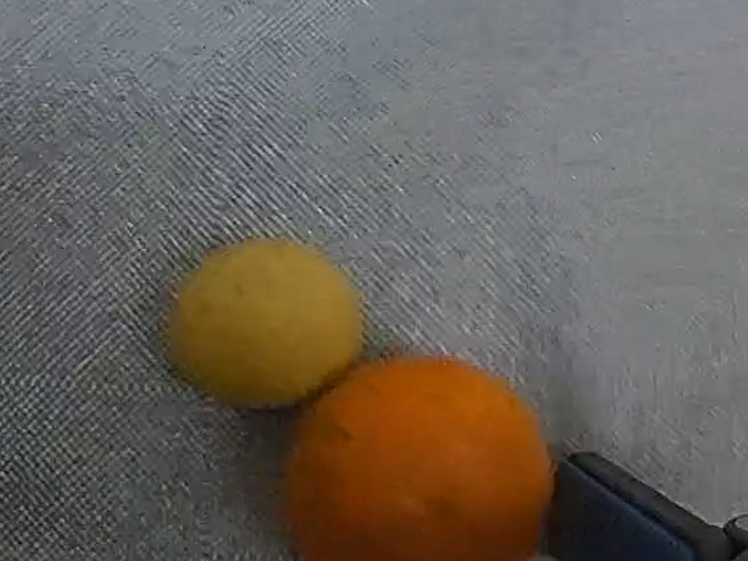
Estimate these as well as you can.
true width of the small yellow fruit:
0.030 metres.
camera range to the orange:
0.122 metres.
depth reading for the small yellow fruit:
0.136 metres.
